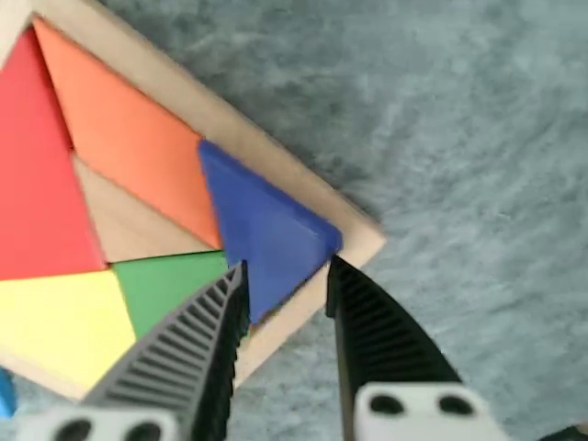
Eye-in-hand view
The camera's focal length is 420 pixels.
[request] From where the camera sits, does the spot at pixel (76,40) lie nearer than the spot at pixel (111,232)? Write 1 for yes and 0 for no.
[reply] 1
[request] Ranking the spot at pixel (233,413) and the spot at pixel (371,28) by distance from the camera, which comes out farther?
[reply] The spot at pixel (233,413)
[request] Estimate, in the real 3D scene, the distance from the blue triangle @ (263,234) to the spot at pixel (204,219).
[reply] 1.8 centimetres
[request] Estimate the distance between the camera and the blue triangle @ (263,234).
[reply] 12.2 centimetres
